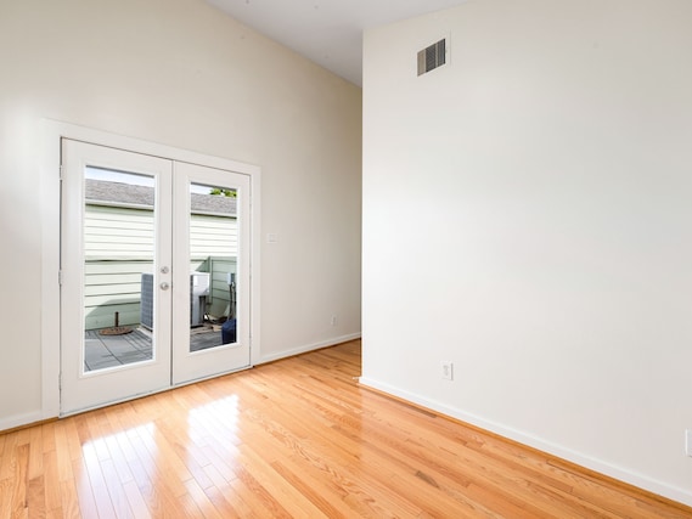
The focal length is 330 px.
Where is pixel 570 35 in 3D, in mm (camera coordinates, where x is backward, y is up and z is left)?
(-2131, 1379, -1379)

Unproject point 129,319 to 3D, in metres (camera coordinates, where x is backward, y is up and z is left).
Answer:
(-2.73, -0.50, 1.82)

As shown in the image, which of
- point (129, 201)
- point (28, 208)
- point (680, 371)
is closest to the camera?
point (680, 371)

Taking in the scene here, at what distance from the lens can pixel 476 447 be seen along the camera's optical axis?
2.23 meters

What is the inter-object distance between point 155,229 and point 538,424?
129 inches

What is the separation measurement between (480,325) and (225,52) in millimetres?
3459

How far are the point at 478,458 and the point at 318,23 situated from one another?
155 inches

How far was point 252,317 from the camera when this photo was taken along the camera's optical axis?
11.7 feet

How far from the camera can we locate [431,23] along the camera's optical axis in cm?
280

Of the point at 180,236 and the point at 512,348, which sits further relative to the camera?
the point at 180,236

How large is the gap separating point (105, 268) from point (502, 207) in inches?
120

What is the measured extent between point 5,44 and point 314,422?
11.1ft

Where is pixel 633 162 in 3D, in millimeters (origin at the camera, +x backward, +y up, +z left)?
(-1929, 538, -1581)

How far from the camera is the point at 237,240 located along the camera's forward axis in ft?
11.3

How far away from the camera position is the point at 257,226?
11.7 ft

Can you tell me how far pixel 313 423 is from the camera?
8.03ft

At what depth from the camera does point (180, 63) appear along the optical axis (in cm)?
299

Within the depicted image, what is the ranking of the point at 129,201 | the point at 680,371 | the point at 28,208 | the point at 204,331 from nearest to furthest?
1. the point at 680,371
2. the point at 28,208
3. the point at 129,201
4. the point at 204,331

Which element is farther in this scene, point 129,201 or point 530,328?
point 129,201

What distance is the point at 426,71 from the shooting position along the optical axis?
2.80 meters

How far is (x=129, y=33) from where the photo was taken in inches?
106

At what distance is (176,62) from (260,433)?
3.20 metres

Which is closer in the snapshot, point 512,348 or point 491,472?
point 491,472
